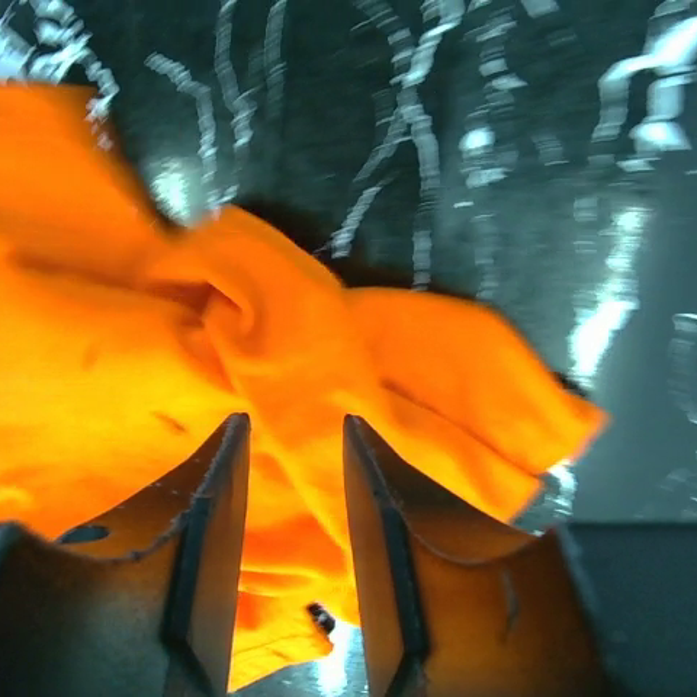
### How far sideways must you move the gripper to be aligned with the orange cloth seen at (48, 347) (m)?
0.077 left

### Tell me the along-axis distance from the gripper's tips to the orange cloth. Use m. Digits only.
0.036

